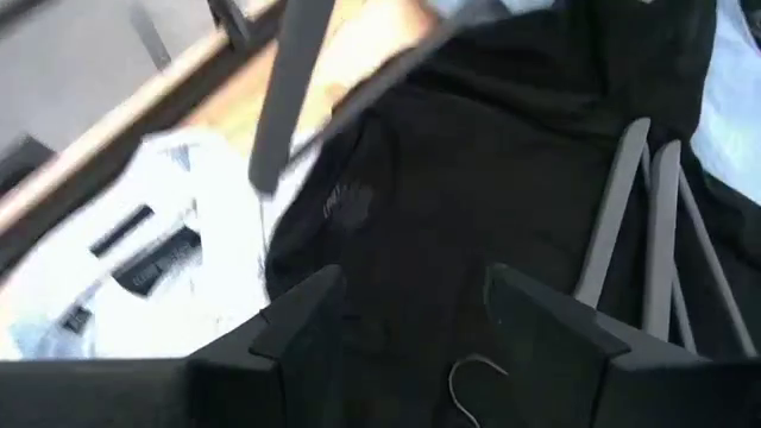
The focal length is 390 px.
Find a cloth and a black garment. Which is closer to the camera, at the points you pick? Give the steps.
Cloth: at (80, 316), depth ≈ 26.4 cm
Black garment: at (453, 186), depth ≈ 35.1 cm
Depths: 26.4 < 35.1
Closer to the camera: cloth
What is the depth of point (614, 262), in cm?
36.1
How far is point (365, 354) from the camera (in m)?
0.289
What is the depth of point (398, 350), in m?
0.299
